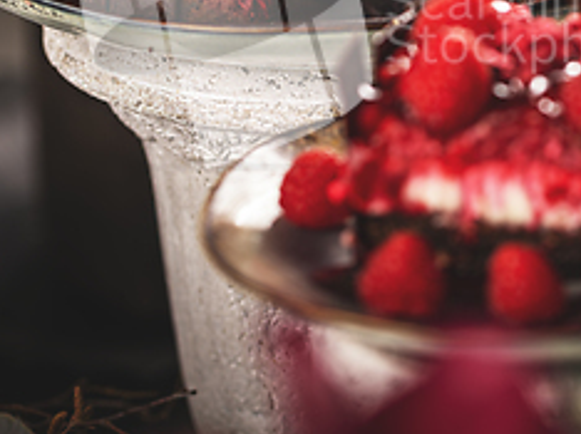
viewer distance to the fresh raspberry at (448, 83) ... 454 mm
viewer distance to pixel (68, 323) ... 820 mm
viewer distance to pixel (237, 115) ... 564 mm
viewer distance to pixel (472, 403) ... 408 mm
viewer distance to pixel (324, 266) ... 450 mm
estimated 3D distance, pixel (472, 403) to the fresh raspberry at (448, 83) ... 75 mm
Distance (pixel (324, 266), pixel (237, 115)) ... 120 mm
